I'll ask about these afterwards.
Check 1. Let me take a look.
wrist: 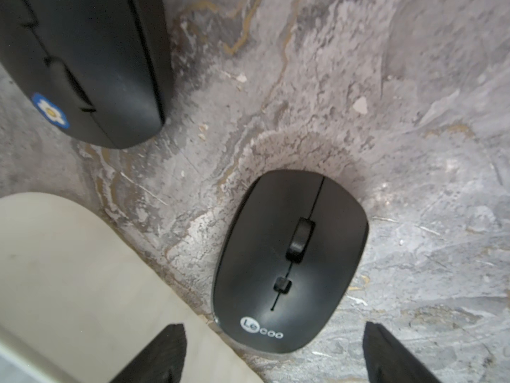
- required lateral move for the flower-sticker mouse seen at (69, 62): left
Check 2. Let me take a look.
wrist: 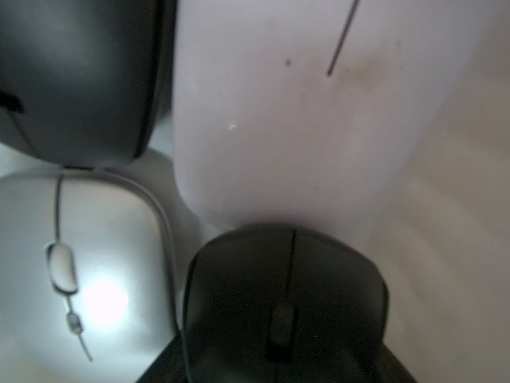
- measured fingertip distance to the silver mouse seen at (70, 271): 7 cm
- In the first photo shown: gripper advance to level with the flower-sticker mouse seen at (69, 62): 2 cm
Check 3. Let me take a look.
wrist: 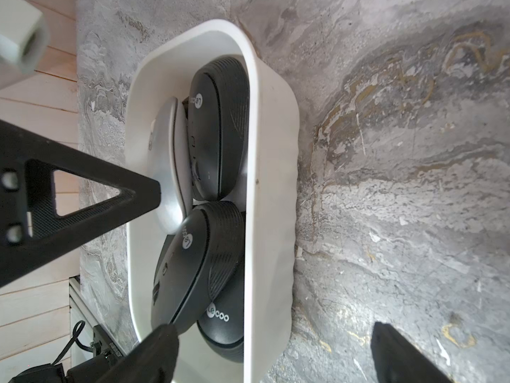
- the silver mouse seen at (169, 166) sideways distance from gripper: 8 cm to the left
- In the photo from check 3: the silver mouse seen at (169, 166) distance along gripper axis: 10 cm
